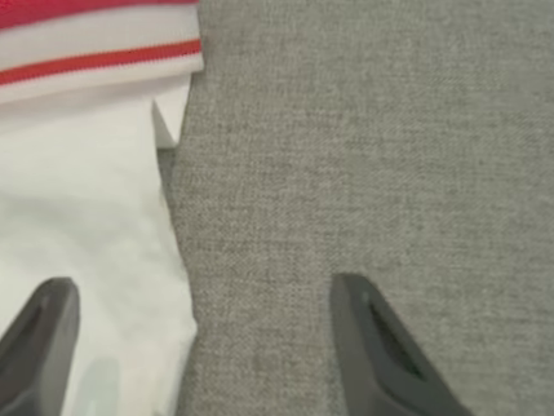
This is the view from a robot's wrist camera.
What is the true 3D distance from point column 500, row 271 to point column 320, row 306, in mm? Straight line: 38 mm.
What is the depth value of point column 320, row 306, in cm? Roughly 13.2 cm.
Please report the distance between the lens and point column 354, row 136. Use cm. Depth: 16.0 cm.
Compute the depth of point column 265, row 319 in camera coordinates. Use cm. Estimated at 13.0 cm.
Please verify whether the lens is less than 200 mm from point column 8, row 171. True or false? True
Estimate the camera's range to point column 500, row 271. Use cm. Roughly 13.9 cm from the viewpoint.
